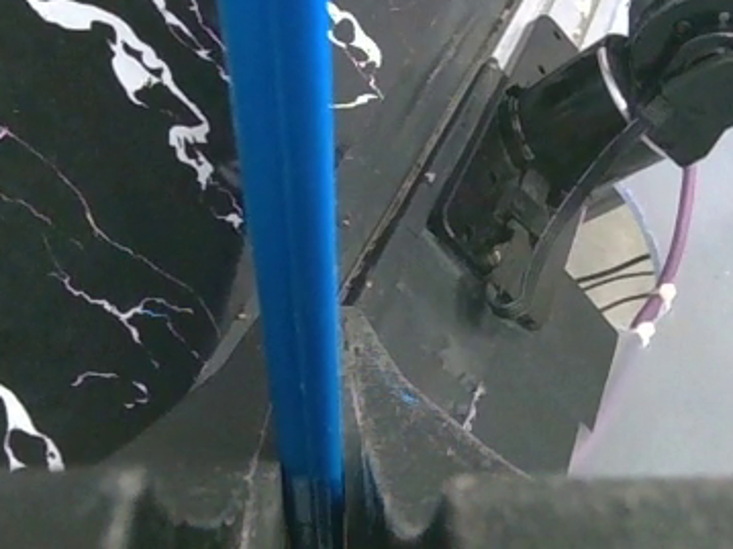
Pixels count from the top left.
Please compute the straight-line distance between the surface at (433, 280) and the surface at (705, 405).
a) 10.0 centimeters
b) 5.2 centimeters
c) 19.3 centimeters
d) 37.1 centimeters
c
Please compute the straight-line distance between the surface at (205, 252) and the surface at (672, 198).
a) 34.2 centimeters
b) 52.7 centimeters
a
Please compute the straight-line distance between the surface at (221, 180) and the surface at (223, 345).
a) 9.3 centimeters
b) 3.8 centimeters
c) 6.0 centimeters
d) 14.4 centimeters
c
